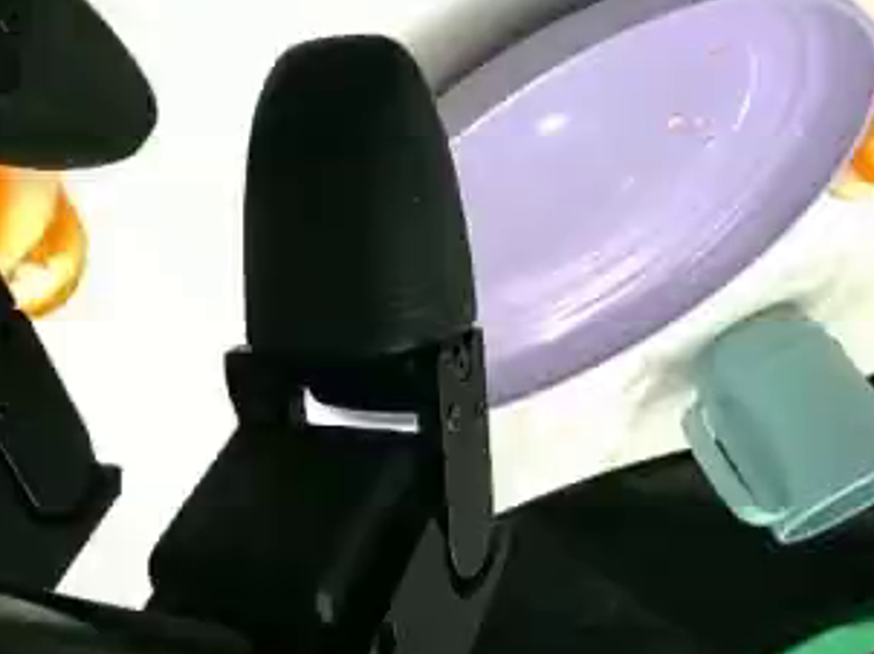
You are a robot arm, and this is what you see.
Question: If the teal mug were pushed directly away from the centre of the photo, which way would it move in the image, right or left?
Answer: right

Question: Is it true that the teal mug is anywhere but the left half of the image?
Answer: yes

